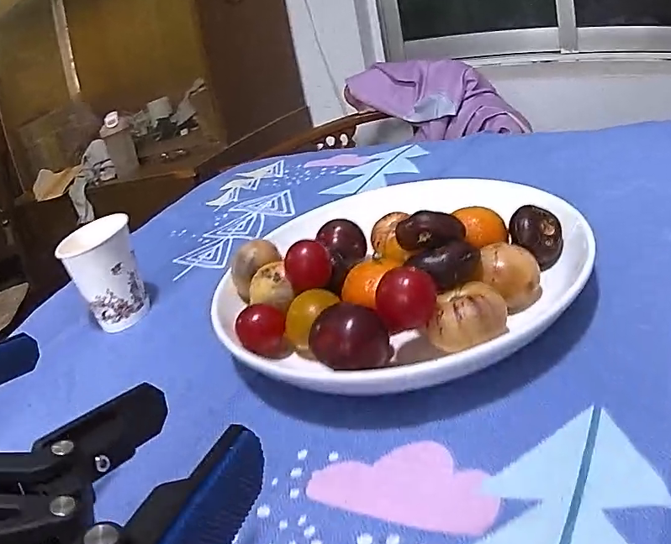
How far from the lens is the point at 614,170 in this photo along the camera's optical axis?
1.477 ft

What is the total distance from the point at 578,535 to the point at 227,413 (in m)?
0.21

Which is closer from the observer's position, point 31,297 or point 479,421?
point 479,421

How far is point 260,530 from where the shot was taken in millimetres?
221

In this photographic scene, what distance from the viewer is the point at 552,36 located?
128.9 cm

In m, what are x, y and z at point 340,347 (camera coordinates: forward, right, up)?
(0.248, 0.002, -0.036)

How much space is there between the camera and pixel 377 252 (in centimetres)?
38.1

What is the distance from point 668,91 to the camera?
1.09m

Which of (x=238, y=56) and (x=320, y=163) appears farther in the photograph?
(x=238, y=56)

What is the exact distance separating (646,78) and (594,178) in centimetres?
95.6

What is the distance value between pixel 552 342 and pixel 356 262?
0.527ft

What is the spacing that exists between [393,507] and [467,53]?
4.908 ft

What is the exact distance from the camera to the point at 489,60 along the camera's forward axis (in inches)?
53.63

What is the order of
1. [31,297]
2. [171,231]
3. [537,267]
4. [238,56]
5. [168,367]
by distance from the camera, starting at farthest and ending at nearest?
[31,297], [238,56], [171,231], [168,367], [537,267]

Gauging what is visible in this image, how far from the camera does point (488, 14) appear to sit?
4.479 ft

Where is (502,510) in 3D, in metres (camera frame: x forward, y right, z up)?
(0.192, 0.065, -0.101)

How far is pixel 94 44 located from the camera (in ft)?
4.73
